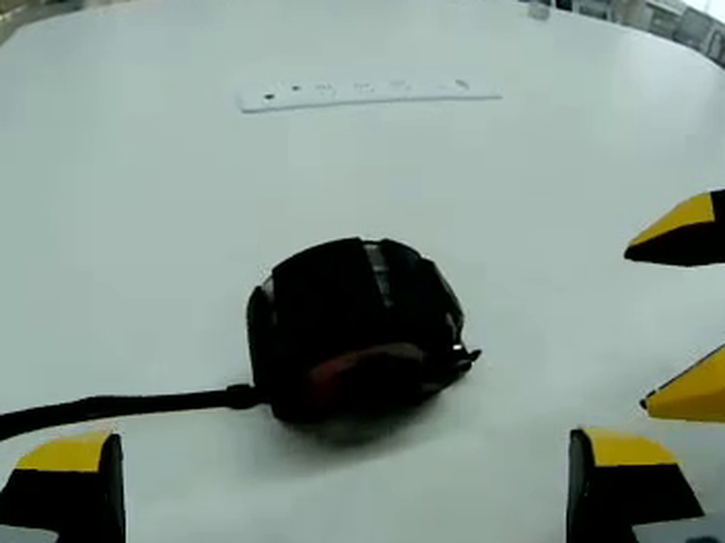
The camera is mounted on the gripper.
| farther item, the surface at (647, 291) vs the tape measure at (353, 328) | The surface at (647, 291) |
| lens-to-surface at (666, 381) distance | 226 millimeters |
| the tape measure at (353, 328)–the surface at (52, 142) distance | 369 millimeters |
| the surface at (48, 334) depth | 205 millimeters |
